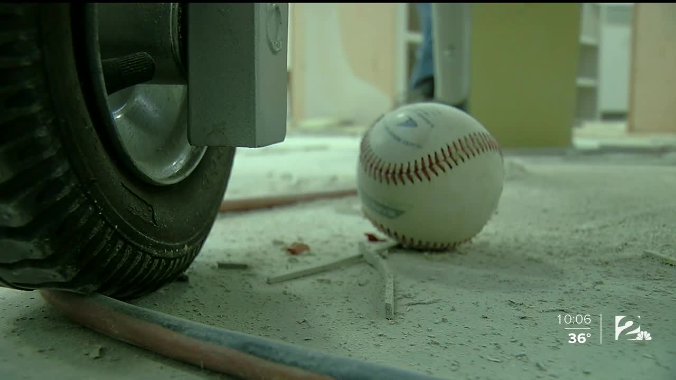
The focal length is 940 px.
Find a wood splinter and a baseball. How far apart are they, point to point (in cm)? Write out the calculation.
Wood splinter: at (316, 269), depth ≈ 44.2 cm
Baseball: at (429, 176), depth ≈ 45.0 cm
Offset across the image ≈ 7.0 cm
Depth offset = 45.0 - 44.2 = 0.8 cm
Distance = √(offset across the image² + depth offset²) = √(7.0² + 0.8²) = 7.0 cm
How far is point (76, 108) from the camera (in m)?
0.333
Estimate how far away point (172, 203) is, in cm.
38.9
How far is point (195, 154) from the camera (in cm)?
40.7
